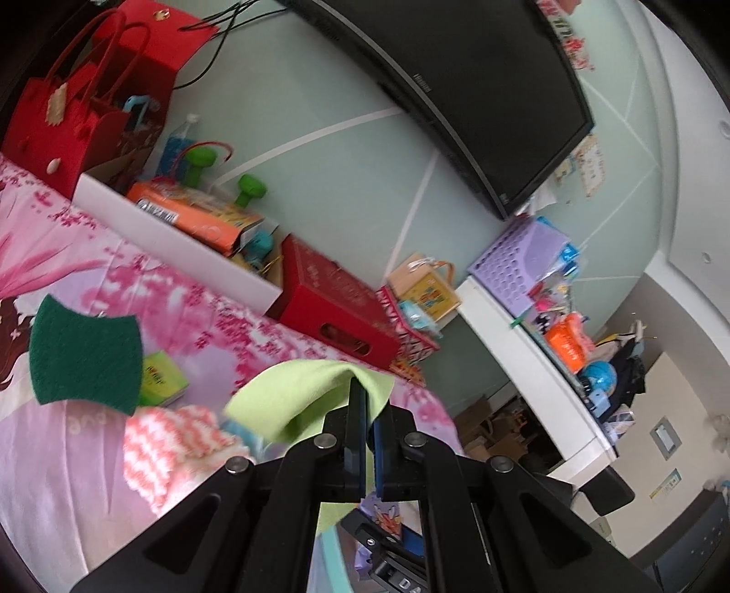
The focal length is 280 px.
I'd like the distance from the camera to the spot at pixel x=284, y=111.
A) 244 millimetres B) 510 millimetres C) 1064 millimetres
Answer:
B) 510 millimetres
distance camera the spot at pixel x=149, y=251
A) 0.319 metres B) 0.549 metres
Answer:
A) 0.319 metres
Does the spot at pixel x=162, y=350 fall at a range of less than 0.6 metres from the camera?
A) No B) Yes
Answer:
B) Yes
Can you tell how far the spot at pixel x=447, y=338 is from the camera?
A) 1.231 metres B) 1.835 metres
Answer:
A) 1.231 metres
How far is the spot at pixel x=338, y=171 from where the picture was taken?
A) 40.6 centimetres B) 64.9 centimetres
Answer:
B) 64.9 centimetres
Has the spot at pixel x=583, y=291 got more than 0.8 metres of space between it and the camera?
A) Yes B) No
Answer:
A) Yes
